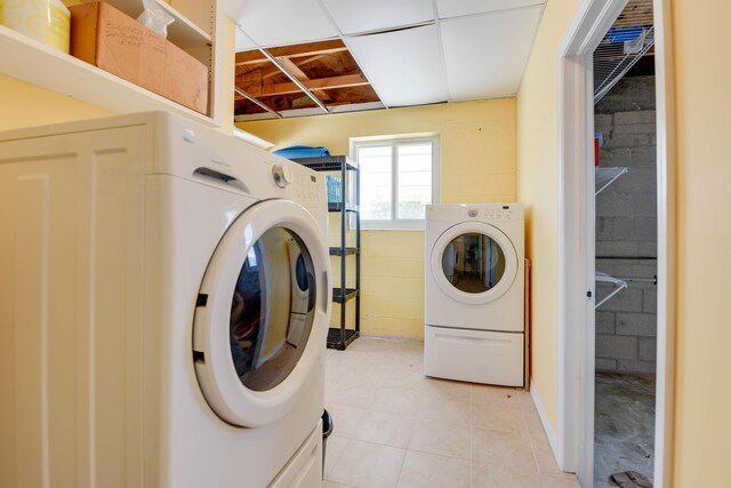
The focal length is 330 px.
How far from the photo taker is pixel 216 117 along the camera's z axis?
1.42m

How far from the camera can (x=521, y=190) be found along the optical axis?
2.67m

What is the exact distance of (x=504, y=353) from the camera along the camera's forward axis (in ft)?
7.25

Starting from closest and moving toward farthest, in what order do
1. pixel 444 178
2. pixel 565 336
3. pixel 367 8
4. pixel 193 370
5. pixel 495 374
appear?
pixel 193 370 → pixel 565 336 → pixel 367 8 → pixel 495 374 → pixel 444 178

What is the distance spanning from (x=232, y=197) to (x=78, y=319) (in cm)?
37

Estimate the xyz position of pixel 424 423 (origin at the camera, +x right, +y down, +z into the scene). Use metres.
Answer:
(0.32, 0.98, 1.81)

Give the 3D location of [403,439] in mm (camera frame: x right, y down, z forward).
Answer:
(193, 983, 1668)

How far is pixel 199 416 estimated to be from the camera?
635 mm

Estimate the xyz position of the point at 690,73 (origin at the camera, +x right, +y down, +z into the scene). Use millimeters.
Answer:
(648, -339, 661)

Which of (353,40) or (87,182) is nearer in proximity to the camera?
(87,182)

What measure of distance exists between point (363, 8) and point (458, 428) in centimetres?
234

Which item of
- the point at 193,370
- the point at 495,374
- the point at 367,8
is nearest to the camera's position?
the point at 193,370

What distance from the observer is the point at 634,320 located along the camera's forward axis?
2461mm

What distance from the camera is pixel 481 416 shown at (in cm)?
188

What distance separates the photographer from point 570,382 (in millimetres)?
1423

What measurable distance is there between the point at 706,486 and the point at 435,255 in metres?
1.77

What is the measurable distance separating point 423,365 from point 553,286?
4.31 feet

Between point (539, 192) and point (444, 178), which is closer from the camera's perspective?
point (539, 192)

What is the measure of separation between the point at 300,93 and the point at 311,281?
8.10ft

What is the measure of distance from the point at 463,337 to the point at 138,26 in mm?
2302

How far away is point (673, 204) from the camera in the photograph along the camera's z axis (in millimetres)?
706

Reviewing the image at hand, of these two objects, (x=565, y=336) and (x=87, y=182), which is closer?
(x=87, y=182)

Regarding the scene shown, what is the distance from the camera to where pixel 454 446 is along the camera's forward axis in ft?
5.30
